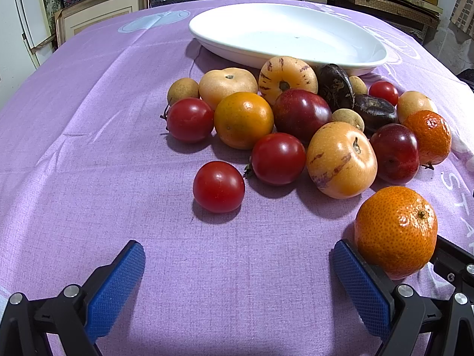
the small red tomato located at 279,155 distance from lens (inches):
5
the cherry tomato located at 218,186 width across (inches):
1
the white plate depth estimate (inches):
11
